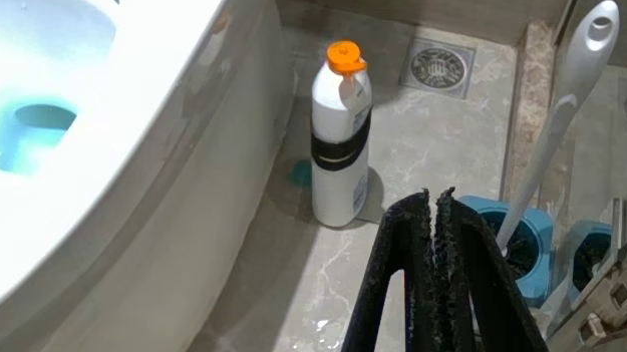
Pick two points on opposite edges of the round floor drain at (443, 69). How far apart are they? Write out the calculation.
Physical size ≈ 7.8 cm
Opposite edges: (411, 61), (464, 75)
Apparent size = sqrt((464 - 411)^2 + (75 - 61)^2) = 55 px
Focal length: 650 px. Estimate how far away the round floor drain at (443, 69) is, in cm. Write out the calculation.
Depth = focal length * physical size / apparent size = 650 * 7.8 / 55 = 92.2 cm
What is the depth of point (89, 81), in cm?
55.2
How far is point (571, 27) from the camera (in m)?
0.831
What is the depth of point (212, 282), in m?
0.718
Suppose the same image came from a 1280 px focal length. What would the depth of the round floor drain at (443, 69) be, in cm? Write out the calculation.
Depth = focal length * physical size / apparent size = 1280 * 7.8 / 55 = 181.5 cm
